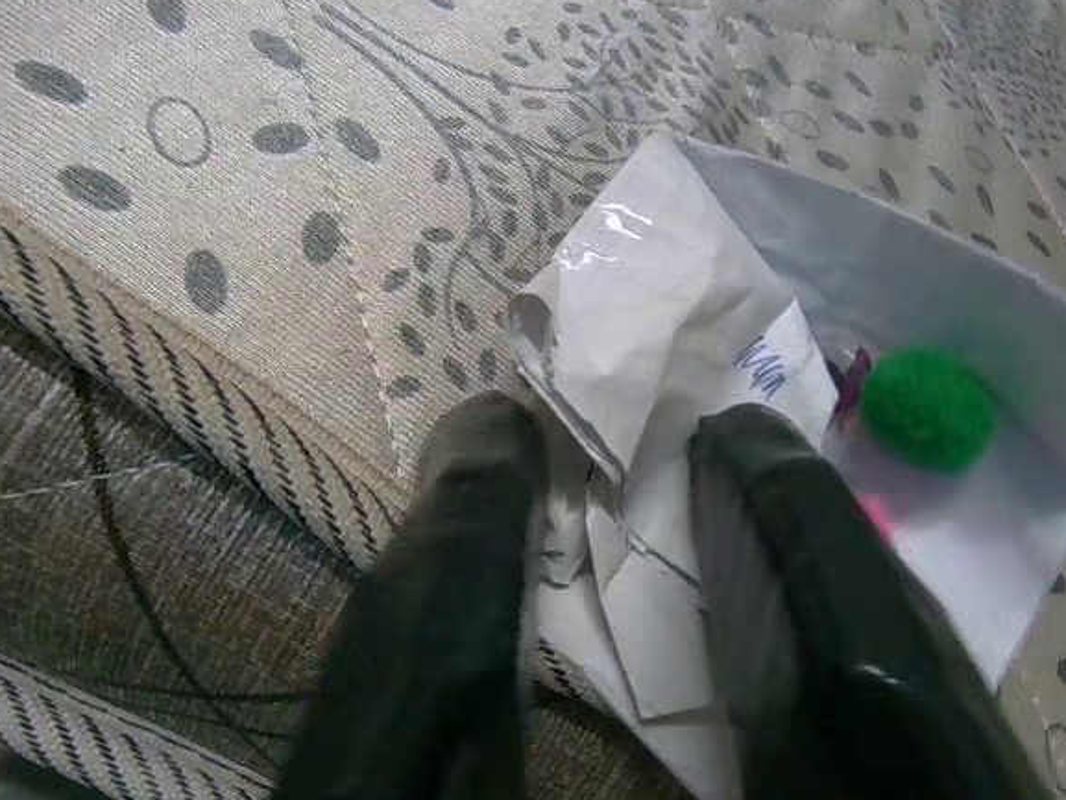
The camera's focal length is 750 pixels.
### Teleop here, how wide is the fuzzy green pom-pom near (x=928, y=409) so I can set the jaws? (Unit: centimeters)
about 1.9cm

### Not the pixel distance, the real one: how far is the crumpled white paper near (x=702, y=388) from the fuzzy green pom-pom near (x=928, y=409)? (Unit: centimeters)
about 3.1cm

